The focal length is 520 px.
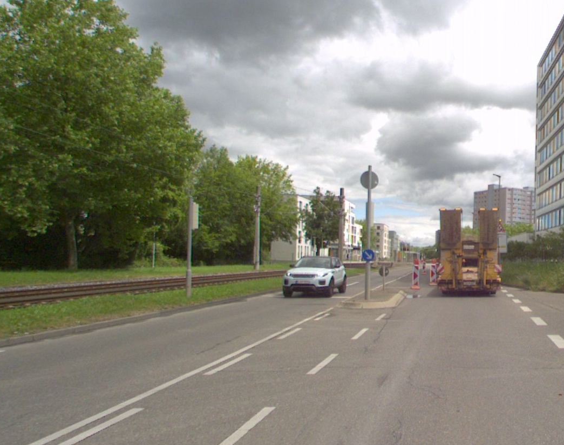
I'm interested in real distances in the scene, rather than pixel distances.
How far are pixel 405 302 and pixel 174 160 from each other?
24081 mm

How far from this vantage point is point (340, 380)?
6.58 meters

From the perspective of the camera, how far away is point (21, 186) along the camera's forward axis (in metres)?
33.8

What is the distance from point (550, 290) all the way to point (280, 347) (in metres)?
16.3

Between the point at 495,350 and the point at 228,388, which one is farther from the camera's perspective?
the point at 495,350

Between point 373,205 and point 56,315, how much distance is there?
8.95m

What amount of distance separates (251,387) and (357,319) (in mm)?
6907

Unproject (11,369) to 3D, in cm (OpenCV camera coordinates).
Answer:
(-346, 203, 866)

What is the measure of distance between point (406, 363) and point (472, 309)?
8.04m

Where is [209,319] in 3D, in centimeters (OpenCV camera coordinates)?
(-161, 241, 1429)

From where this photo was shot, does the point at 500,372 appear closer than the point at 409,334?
Yes

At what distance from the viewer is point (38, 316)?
13.3 m

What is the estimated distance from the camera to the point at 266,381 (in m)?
6.80

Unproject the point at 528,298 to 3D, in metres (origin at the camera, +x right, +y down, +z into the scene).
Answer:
(9.05, 2.78, 17.79)

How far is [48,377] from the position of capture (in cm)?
789

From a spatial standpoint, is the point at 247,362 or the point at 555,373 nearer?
the point at 555,373

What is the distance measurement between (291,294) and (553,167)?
53486mm

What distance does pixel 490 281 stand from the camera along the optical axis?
1874 centimetres

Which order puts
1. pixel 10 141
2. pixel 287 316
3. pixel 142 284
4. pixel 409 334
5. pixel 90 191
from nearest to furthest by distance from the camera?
pixel 409 334
pixel 287 316
pixel 142 284
pixel 10 141
pixel 90 191

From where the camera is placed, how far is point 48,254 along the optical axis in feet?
170

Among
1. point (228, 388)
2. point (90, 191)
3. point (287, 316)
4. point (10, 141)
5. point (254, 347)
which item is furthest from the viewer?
point (90, 191)

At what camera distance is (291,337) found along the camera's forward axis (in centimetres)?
1039

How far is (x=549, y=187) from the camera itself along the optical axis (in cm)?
6398
